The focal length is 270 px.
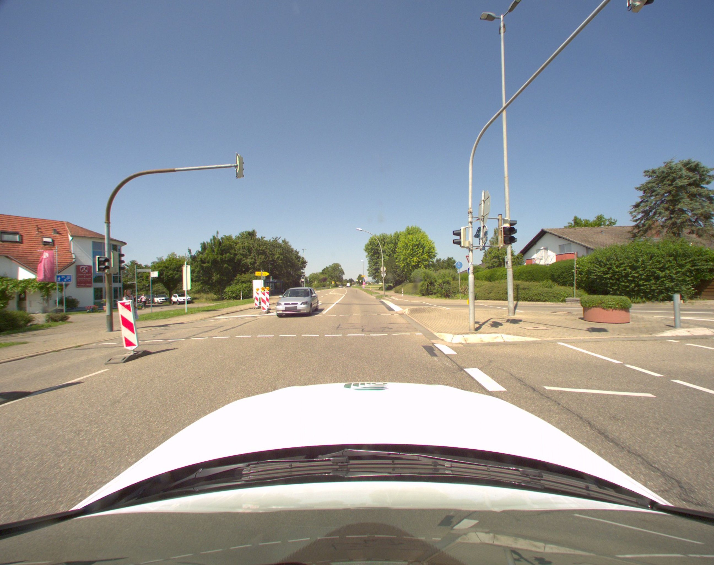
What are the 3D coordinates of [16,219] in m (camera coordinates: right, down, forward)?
(-36.73, -6.47, 28.41)

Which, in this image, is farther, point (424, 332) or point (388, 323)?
point (388, 323)

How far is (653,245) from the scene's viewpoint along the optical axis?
1444cm

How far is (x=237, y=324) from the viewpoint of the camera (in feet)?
34.3

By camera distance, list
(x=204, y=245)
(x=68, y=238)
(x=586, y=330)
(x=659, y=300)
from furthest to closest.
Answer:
(x=204, y=245), (x=68, y=238), (x=659, y=300), (x=586, y=330)

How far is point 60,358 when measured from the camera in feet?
21.0

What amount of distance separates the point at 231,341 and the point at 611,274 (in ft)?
62.6

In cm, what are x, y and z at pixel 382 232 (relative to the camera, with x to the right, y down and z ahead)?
(526, -1227, 6947)

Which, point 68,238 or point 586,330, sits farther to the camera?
point 68,238

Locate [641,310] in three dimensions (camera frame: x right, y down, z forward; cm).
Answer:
(1227, 127, 1170)

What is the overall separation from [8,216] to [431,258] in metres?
57.1

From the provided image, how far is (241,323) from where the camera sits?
36.9 feet

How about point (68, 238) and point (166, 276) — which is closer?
point (68, 238)

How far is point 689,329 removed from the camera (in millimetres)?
7165

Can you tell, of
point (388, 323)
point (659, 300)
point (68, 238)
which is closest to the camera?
point (388, 323)

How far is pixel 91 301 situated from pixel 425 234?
52.5 m

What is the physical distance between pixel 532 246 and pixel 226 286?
137 ft

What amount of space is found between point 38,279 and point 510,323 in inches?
1574

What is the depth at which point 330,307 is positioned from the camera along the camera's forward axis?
17451 mm

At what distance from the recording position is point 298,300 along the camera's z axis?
1284 cm

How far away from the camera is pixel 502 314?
1160 cm

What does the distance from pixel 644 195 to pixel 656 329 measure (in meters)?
15.2

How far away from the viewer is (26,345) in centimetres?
805
